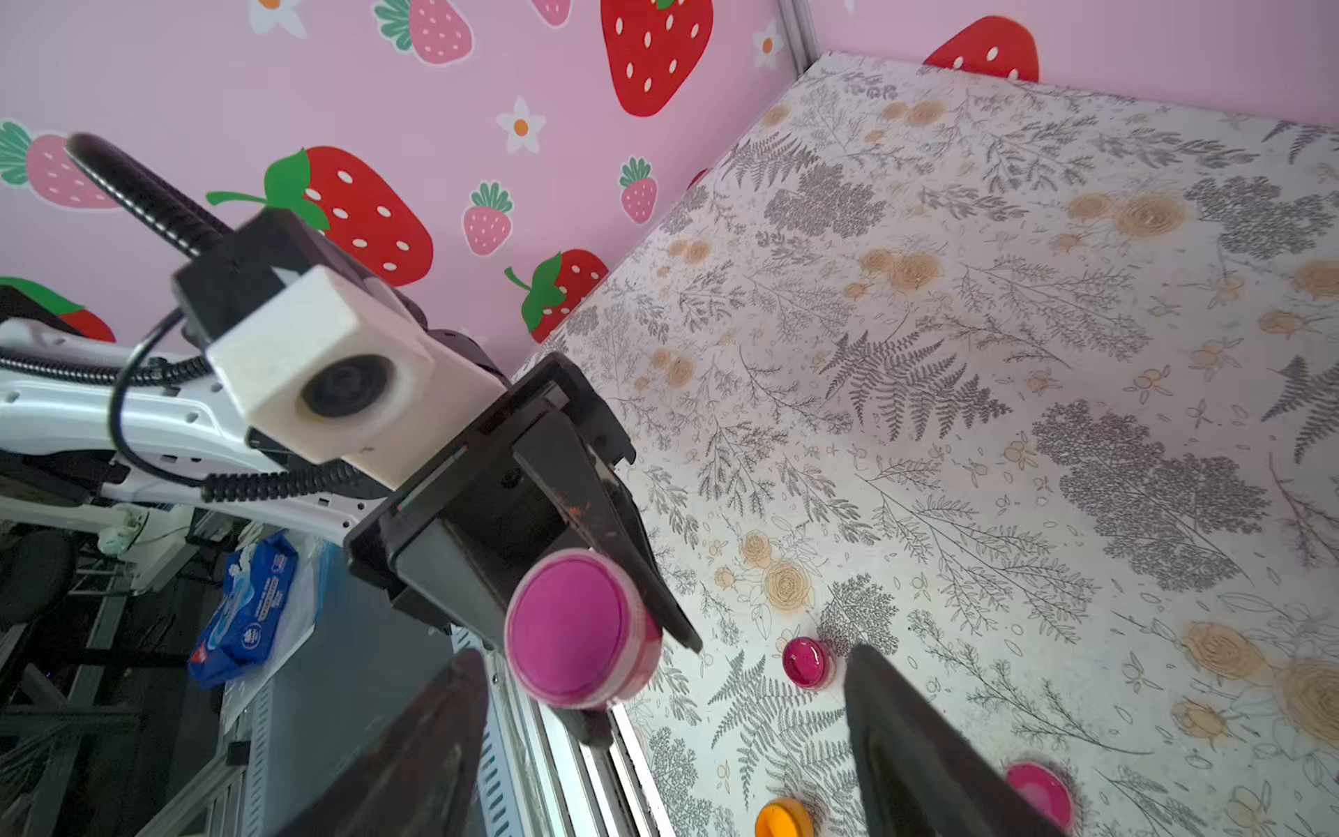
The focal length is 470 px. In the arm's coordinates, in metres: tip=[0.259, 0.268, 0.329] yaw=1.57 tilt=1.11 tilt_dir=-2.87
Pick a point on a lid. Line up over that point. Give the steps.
Lid: pixel (572, 626)
Going straight down, the gripper lands at: (878, 722)
Offset right in the picture ≈ -0.025 m
Offset up in the picture ≈ 0.012 m
Picture right, in the arm's axes = (cos(yaw), sin(yaw)) = (cos(1.57), sin(1.57)) = (0.001, 1.000)
Picture up, in the arm's axes = (-sin(yaw), cos(yaw)) = (-1.000, 0.001)
Move = offset right × picture right + offset up × picture up = -0.025 × (0.001, 1.000) + 0.012 × (-1.000, 0.001) = (-0.012, -0.025) m
Target = tip + move = (0.259, 0.268) + (-0.012, -0.025) = (0.247, 0.243) m
Distance to move = √((-0.012)² + (-0.025)²) = 0.028 m
Already lined up (within 0.02 m)? 0.028 ≥ 0.02, so no
